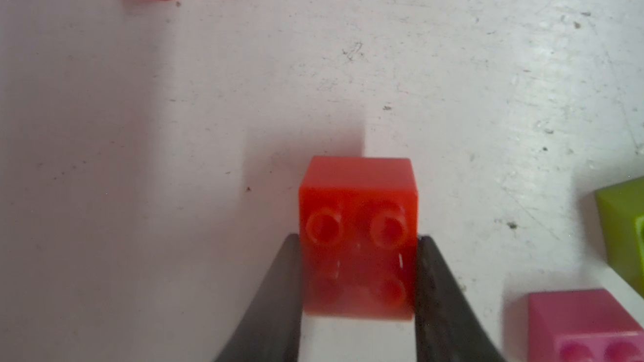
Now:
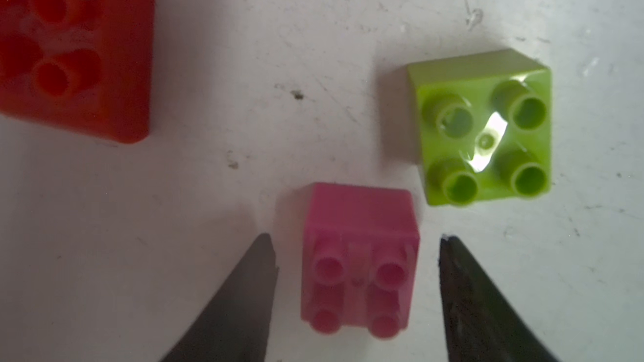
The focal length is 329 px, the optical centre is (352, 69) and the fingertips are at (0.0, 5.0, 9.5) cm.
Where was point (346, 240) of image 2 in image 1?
[592, 345]
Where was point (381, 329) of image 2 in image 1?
out of view
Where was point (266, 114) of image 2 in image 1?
[488, 244]
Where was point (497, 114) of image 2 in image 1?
out of view
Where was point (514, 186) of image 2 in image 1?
out of view
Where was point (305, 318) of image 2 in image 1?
out of view
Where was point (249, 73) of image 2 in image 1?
[474, 214]
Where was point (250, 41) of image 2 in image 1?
[474, 190]
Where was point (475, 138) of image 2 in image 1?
out of view
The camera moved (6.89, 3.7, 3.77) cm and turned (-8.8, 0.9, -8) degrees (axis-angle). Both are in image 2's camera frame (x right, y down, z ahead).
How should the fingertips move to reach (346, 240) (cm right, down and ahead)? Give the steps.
In image 1: (592, 345)
Lens distortion: small
Corrected for the turn = (592, 345) rotated by (8.8, -0.9, 8) degrees = (526, 292)
Parallax in x = 526 − 346 = 180 px
Pixels from centre = 526 − 352 = 174 px
Depth = (focal length × move right − pixels from centre × move ahead) / parallax = (329 × 6.89 − 174 × 3.77) / 180 = (2266.81 − 655.98) / 180 = 1610.83 / 180 = 8.9 cm
Right of the camera ≈ -0.2 cm
Down from the camera ≈ 4.4 cm
From the fingertips = (right, down, depth) − fingertips = (-0.2, 4.4, 8.9) − (0.0, 5.0, 9.5) = (-0.2, -0.6, -0.6) cm
Between the fingers? yes
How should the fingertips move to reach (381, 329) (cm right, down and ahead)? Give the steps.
In image 1: out of view, so can't triangulate
Depth ≈ 9.2 cm
Right of the camera ≈ 0.8 cm
Down from the camera ≈ 6.8 cm
From the fingertips = (right, down, depth) − fingertips = (0.8, 6.8, 9.2) − (0.0, 5.0, 9.5) = (0.8, 1.8, -0.3) cm
Between the fingers? maybe
